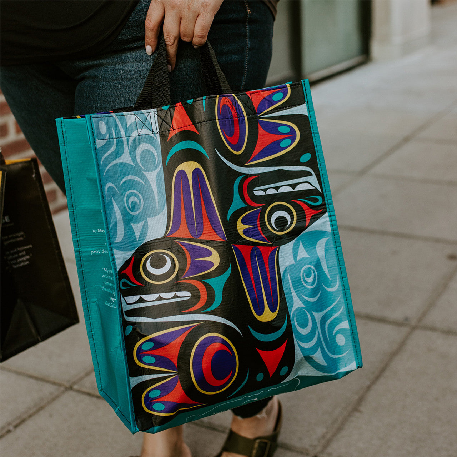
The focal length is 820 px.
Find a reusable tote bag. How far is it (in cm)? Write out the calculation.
Pixel: (205, 249)
Edges: (164, 49), (227, 408)
Span in the image = sqrt((227 - 164)**2 + (408 - 49)**2) = 364 px
Actual span ~ 37.8 cm
Distance from the camera = focal length * actual span / span in the image = 820 * 37.8 / 364 = 85.2 cm
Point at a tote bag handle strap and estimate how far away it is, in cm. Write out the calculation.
Pixel: (161, 81)
Edges: (138, 96), (219, 67)
Span in the image = sqrt((219 - 138)**2 + (96 - 67)**2) = 86 px
Actual span ~ 9.1 cm
Distance from the camera = focal length * actual span / span in the image = 820 * 9.1 / 86 = 86.8 cm
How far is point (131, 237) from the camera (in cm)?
83.6
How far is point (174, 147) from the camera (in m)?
0.842
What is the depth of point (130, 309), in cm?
83.6
